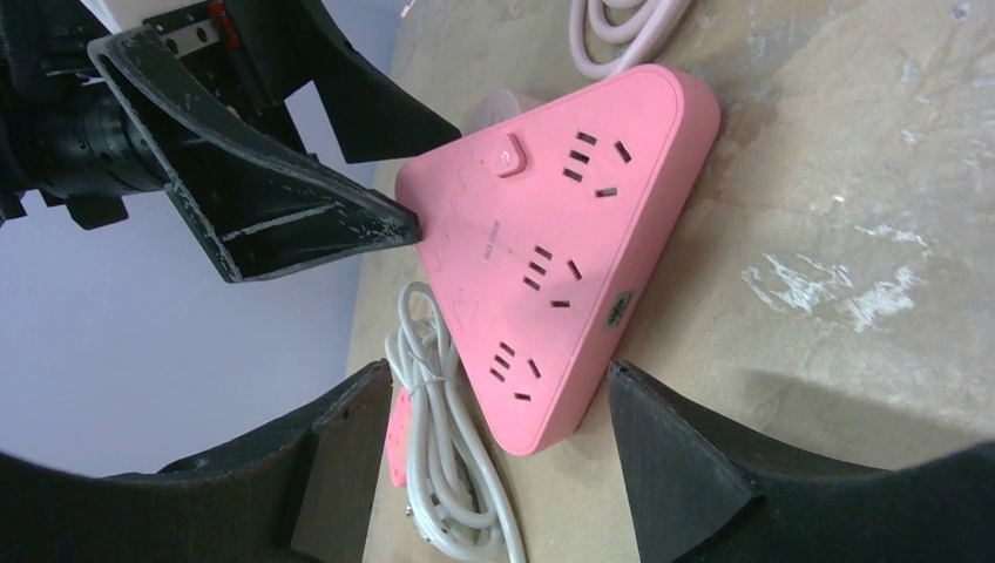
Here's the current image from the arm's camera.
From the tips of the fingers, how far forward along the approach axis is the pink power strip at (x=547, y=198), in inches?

2.4 in

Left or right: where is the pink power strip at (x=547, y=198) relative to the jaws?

right

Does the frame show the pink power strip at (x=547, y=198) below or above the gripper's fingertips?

above

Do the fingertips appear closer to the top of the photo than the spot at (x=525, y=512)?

yes

